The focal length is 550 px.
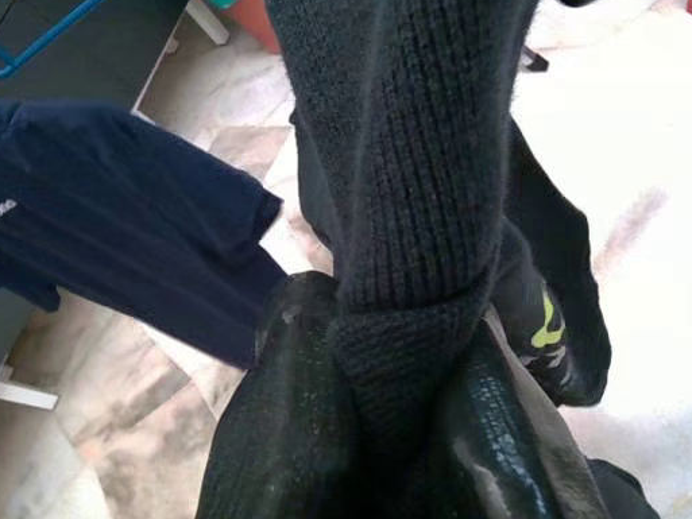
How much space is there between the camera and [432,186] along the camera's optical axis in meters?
0.058

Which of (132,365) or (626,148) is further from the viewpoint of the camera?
(132,365)

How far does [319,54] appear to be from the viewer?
0.080 metres

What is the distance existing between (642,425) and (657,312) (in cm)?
16.0

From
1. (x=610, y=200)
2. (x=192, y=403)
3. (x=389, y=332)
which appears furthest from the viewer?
(x=192, y=403)

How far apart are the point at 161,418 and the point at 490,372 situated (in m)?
1.176

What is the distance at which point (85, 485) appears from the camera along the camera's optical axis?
1.144 meters

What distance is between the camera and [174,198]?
0.473 metres

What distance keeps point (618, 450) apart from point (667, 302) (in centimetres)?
21.8

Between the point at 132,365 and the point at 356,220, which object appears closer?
the point at 356,220

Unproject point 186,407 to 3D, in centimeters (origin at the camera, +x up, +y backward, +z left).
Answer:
(-30.3, -109.9, 32.6)

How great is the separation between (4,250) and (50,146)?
19.4 centimetres

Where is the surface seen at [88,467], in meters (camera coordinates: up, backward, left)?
(-0.453, -1.162, 0.562)

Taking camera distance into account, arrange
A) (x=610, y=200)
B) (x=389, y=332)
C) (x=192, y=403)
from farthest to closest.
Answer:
(x=192, y=403) → (x=610, y=200) → (x=389, y=332)

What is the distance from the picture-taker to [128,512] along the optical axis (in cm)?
106.3

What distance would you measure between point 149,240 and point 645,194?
2.411ft

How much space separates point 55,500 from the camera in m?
1.167

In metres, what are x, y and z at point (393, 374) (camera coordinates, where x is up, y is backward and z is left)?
(-0.013, -0.061, -0.005)

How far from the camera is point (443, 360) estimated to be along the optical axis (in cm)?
6.2

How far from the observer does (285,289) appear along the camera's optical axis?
3.20 inches

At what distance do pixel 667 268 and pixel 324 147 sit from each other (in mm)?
846

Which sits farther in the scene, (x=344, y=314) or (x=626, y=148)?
(x=626, y=148)

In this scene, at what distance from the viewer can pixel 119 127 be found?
0.424 meters
